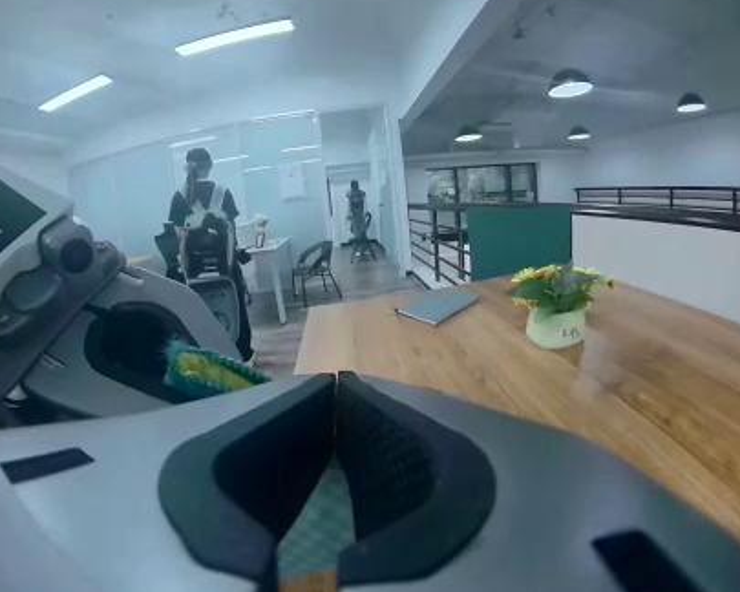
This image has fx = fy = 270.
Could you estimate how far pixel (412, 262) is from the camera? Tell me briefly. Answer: Roughly 4.00 metres from the viewpoint.
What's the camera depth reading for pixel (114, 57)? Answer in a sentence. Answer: I'd estimate 1.54 metres.
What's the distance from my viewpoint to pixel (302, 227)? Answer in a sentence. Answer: It's 3.43 metres away.
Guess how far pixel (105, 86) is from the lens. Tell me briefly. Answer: 1.92 metres.
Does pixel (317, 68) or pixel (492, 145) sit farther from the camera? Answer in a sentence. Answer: I'd go with pixel (492, 145).
